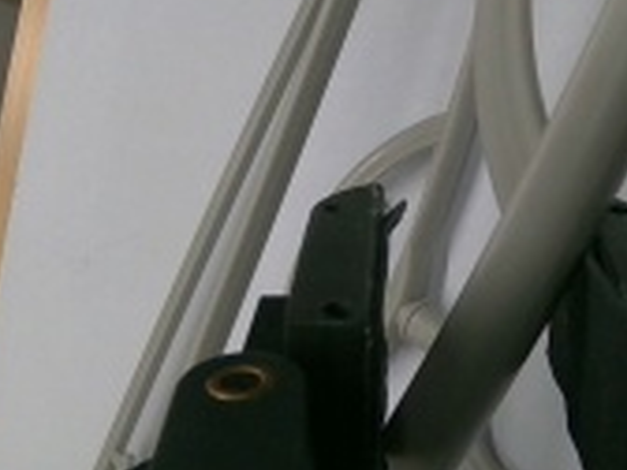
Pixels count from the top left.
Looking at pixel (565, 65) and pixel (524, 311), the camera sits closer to pixel (524, 311).
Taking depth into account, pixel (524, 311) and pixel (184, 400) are 3.8 centimetres apart.
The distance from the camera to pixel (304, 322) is 8.0 centimetres.
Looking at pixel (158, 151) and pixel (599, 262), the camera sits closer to pixel (599, 262).
